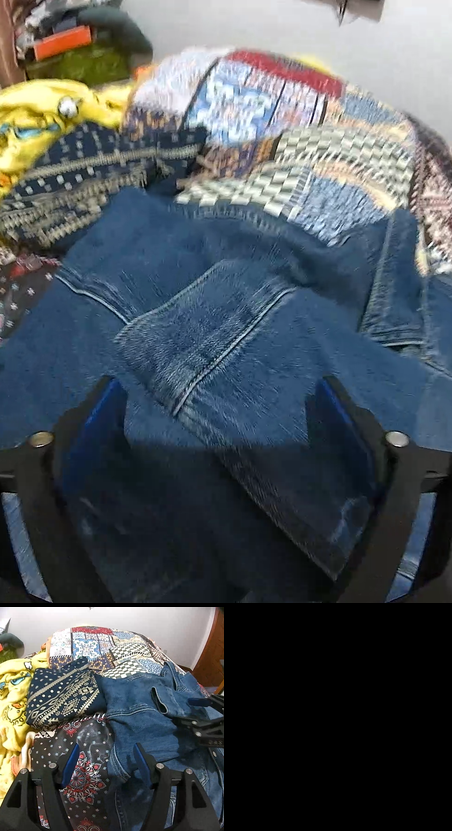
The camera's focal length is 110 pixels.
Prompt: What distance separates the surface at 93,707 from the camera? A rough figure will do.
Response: I'd say 229 millimeters.

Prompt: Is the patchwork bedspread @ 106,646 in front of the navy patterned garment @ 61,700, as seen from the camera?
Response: no

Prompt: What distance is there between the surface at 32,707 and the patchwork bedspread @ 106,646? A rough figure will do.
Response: 451 millimeters or so.

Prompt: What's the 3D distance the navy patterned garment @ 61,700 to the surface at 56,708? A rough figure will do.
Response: Estimated: 25 millimeters.

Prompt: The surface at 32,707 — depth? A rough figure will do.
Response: The surface at 32,707 sits about 218 millimeters away.

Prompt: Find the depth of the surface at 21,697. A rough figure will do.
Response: It's 237 millimeters away.

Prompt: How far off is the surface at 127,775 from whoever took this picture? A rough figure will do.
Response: About 146 millimeters from the camera.

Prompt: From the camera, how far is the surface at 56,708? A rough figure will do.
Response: About 234 millimeters from the camera.

